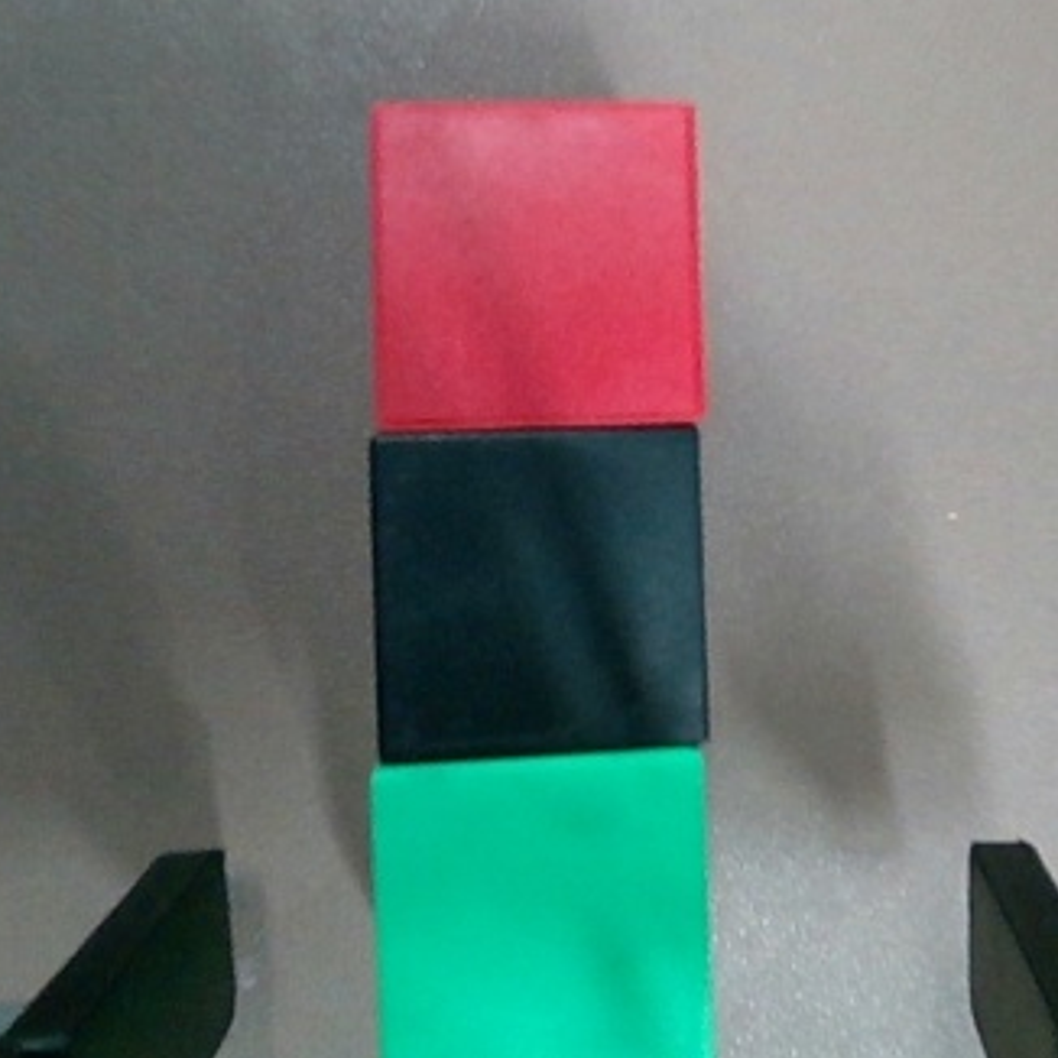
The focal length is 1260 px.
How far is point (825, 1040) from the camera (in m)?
0.169
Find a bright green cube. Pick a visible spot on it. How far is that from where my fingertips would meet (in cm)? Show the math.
Where the fingertips would meet: pixel (600, 868), depth ≈ 16.4 cm
Bright green cube: pixel (540, 884), depth ≈ 12.5 cm
Forward = object depth - fingertip depth = 12.5 - 16.4 = -3.9 cm
Right of the fingertips ≈ -0.3 cm
Down from the fingertips ≈ -1.2 cm
Distance = √(forward² + right² + down²) = √((-3.9)² + (-0.3)² + (-1.2)²) = 4.1 cm
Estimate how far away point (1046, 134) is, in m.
0.178
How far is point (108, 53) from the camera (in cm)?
16.1
